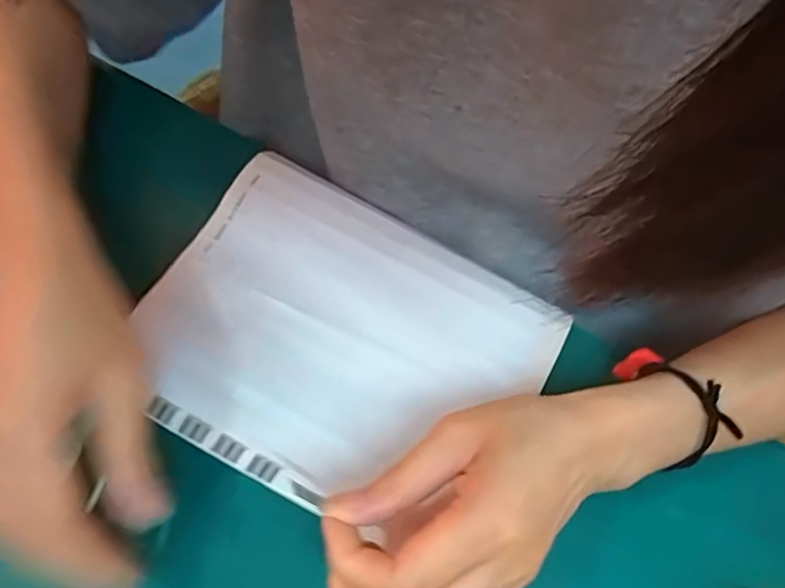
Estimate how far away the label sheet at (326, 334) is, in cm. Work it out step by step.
Endpoints: (216, 209), (538, 391)
Physical size ≈ 20.4 cm
Size in the image = sqrt((538 - 216)^2 + (391 - 209)^2) = 370 px
Focal length ≈ 570 px
Distance = focal length * physical size / size in the image = 570 * 20.4 / 370 = 31.4 cm
